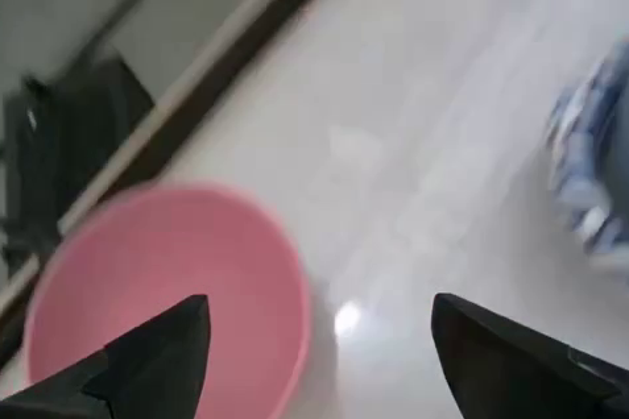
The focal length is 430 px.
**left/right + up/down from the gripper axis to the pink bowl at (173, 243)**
Left by 81 mm, down by 41 mm.

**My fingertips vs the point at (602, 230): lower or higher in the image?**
Lower.

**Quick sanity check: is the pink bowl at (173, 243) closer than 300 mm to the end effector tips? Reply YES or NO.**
YES.

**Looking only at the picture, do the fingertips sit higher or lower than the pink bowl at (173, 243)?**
Lower.

